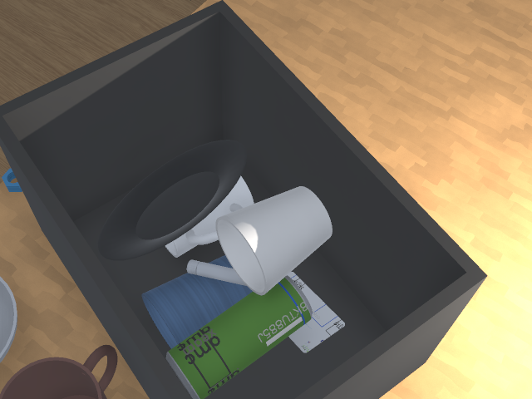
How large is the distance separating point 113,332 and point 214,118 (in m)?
0.301

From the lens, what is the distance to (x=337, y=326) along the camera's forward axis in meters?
0.699

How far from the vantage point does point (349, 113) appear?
0.929 meters

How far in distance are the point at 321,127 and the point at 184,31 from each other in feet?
0.569

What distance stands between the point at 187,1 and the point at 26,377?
5.731 ft

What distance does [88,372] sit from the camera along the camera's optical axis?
2.039ft

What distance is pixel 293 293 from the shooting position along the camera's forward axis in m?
0.638

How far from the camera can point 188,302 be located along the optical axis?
2.274 feet

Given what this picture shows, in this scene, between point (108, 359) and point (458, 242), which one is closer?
point (108, 359)

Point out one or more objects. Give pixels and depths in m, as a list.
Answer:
- cup (273, 236): 0.607 m
- mug (62, 378): 0.671 m

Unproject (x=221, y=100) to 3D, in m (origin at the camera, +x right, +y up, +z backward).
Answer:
(-0.053, 0.117, -0.832)

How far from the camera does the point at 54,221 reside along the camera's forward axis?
0.586 m

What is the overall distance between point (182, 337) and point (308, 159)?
0.217 m

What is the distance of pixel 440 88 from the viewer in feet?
3.140

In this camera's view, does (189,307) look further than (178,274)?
No

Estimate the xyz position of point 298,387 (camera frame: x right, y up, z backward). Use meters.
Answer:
(0.034, -0.197, -0.733)

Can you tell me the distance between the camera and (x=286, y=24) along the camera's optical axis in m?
1.009

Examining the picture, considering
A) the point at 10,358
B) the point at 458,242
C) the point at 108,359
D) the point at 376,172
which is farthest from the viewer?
the point at 458,242
